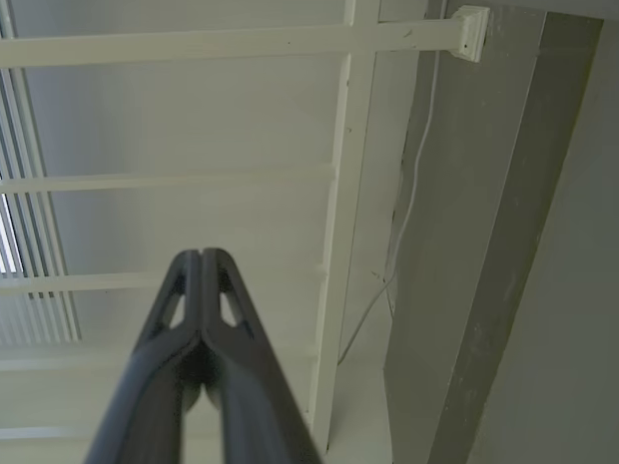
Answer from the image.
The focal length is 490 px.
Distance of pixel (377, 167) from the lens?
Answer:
109.9 centimeters
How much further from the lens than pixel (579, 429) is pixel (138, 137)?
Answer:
22.0 centimeters
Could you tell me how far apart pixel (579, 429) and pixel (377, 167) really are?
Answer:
57.7 centimeters
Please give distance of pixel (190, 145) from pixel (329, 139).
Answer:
29.1 centimeters
